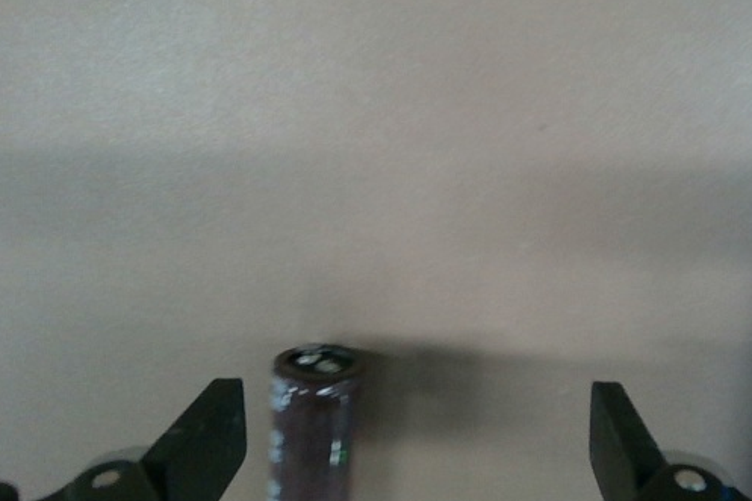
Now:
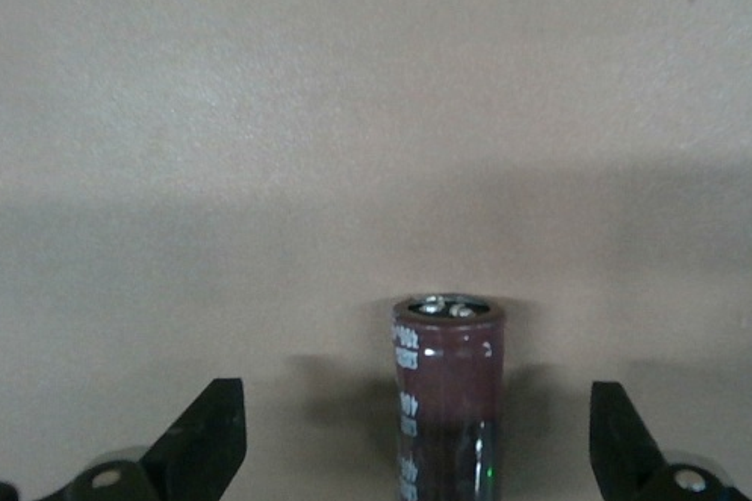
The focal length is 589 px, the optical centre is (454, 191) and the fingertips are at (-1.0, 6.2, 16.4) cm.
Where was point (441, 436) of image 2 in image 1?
[299, 465]
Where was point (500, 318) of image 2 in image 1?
[359, 374]
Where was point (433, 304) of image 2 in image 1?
[309, 356]
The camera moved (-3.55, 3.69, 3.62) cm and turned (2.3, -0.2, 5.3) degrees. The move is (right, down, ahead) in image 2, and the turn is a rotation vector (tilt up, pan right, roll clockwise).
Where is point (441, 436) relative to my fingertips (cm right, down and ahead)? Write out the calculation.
In image 1: (299, 465)
Lens distortion: small
Without the rotation = (299, 465) rotated by (-2.3, 0.2, -5.3) degrees = (326, 507)
Shift in x = 326 − 441 = -115 px
Pixels from centre = 326 − 454 = -128 px
Depth = (focal length × move right − pixels from centre × move ahead) ÷ shift = (589 × (-3.55) − (-128) × 3.62) ÷ (-115) = (-2090.95 − (-463.36)) ÷ (-115) = -1627.59 ÷ (-115) = 14.2 cm
Right of the camera = (x − centre x) × depth ÷ focal length = (441 − 454) × 14.2 ÷ 589 = -0.3 cm
Down from the camera = (y − centre y) × depth ÷ focal length = (436 − 191) × 14.2 ÷ 589 = 5.9 cm
Offset = (right, down, depth) − fingertips = (-0.3, 5.9, 14.2) − (-1.0, 6.2, 16.4) = (0.7, -0.3, -2.2) cm
Between the fingers? yes
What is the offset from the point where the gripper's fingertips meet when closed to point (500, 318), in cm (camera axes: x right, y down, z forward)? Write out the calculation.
In image 1: (359, 374)
Lens distortion: small
Without the rotation = (359, 374) rotated by (-2.3, 0.2, -5.3) degrees = (378, 408)
Shift in x = 378 − 500 = -122 px
Pixels from centre = 378 − 454 = -76 px
Depth = (focal length × move right − pixels from centre × move ahead) ÷ shift = (589 × (-3.55) − (-76) × 3.62) ÷ (-122) = (-2090.95 − (-275.12)) ÷ (-122) = -1815.83 ÷ (-122) = 14.9 cm
Right of the camera = (x − centre x) × depth ÷ focal length = (500 − 454) × 14.9 ÷ 589 = 1.2 cm
Down from the camera = (y − centre y) × depth ÷ focal length = (318 − 191) × 14.9 ÷ 589 = 3.2 cm
Offset = (right, down, depth) − fingertips = (1.2, 3.2, 14.9) − (-1.0, 6.2, 16.4) = (2.2, -3.0, -1.5) cm
Between the fingers? no
